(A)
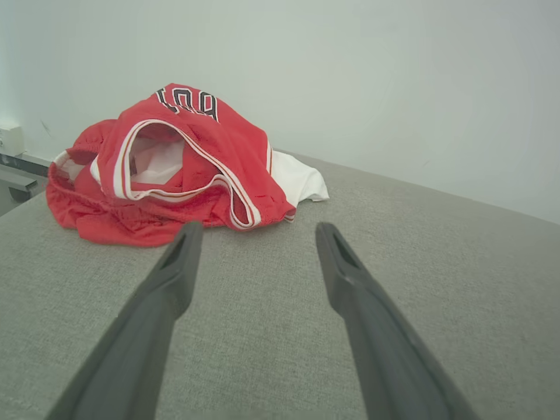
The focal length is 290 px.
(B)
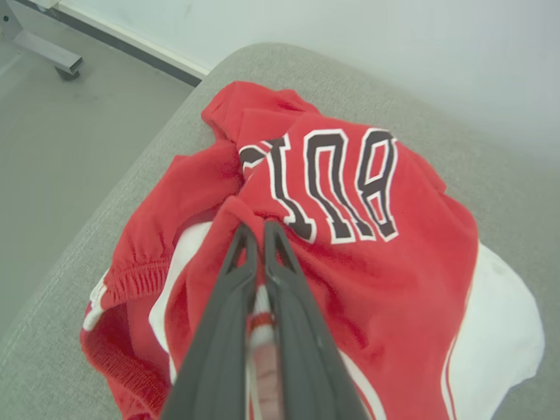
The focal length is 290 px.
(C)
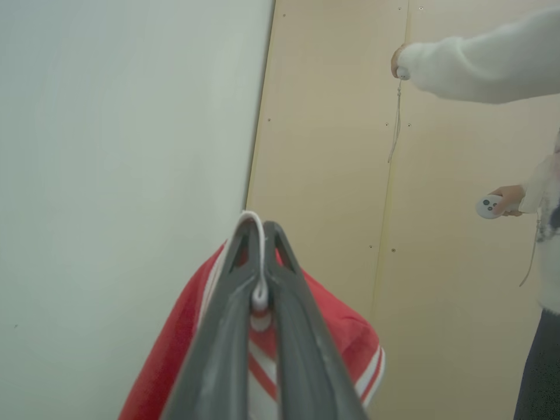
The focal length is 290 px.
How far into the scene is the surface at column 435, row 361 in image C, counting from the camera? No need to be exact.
83 cm
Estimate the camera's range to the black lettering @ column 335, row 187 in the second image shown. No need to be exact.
16 cm
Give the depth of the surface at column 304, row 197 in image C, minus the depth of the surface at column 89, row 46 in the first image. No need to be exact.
28 cm
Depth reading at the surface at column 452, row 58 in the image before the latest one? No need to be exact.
43 cm
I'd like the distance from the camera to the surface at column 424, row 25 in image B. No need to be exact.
41 cm
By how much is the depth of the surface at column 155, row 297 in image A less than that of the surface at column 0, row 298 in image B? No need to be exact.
36 cm
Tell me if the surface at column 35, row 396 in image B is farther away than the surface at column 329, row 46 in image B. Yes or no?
no
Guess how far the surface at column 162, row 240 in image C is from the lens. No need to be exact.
81 cm
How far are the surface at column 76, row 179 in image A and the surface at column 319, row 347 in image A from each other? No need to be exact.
29 cm
